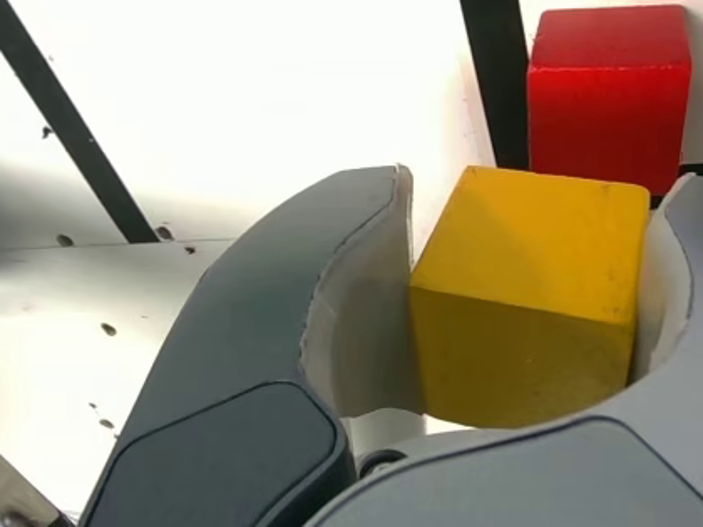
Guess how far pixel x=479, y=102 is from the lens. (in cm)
approximately 21.8 cm
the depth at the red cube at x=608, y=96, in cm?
approximately 16.2 cm
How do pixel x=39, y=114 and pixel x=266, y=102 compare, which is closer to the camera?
pixel x=266, y=102
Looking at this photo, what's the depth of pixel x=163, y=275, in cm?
approximately 34.0 cm
